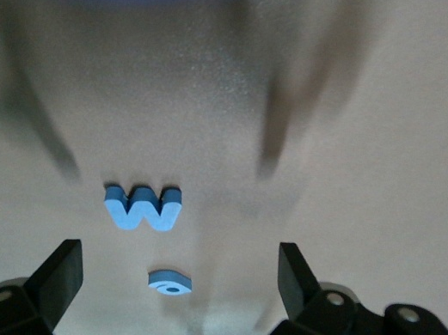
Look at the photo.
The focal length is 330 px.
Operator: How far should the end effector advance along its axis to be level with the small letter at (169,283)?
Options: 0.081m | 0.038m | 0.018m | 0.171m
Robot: 0.081m
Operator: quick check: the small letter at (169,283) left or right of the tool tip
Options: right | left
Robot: left
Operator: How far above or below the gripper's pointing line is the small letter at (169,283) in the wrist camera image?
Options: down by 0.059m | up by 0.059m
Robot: down by 0.059m
